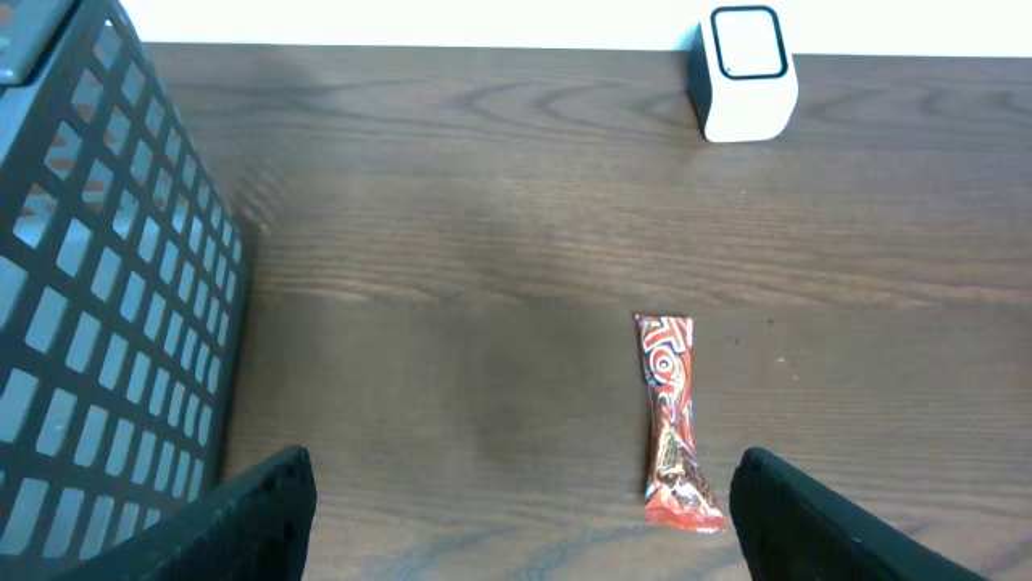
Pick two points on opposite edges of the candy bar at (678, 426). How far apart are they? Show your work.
Actual span ~ 15.8 cm
Opposite edges: (672, 316), (685, 529)
Span in pixels = sqrt((685 - 672)**2 + (529 - 316)**2) = 213 px
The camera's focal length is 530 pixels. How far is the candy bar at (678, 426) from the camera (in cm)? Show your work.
Depth = focal length * actual span / span in pixels = 530 * 15.8 / 213 = 39.3 cm
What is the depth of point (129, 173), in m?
0.277
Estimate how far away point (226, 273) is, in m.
0.401
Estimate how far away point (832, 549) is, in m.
0.066
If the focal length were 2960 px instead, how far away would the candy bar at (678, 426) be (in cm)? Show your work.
Depth = focal length * actual span / span in pixels = 2960 * 15.8 / 213 = 219.6 cm
